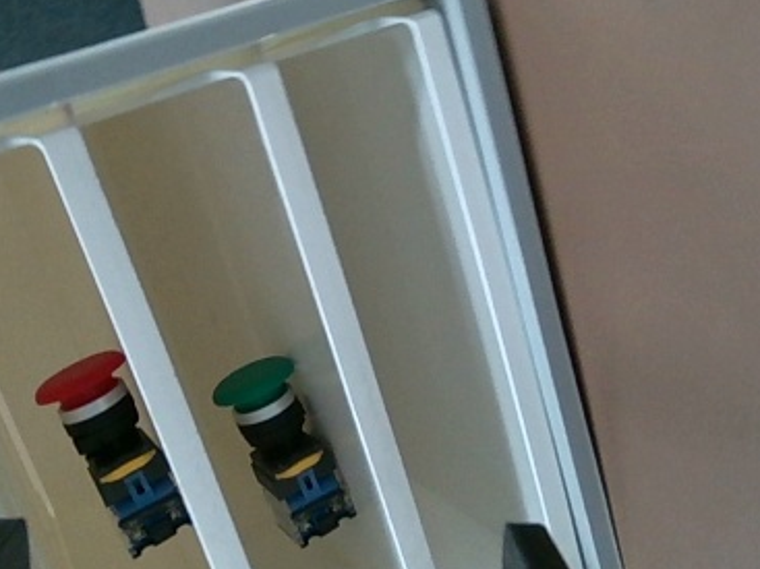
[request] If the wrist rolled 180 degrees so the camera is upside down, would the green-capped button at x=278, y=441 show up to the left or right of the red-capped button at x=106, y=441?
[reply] left
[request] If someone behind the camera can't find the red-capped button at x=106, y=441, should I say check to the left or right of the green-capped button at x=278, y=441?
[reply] left
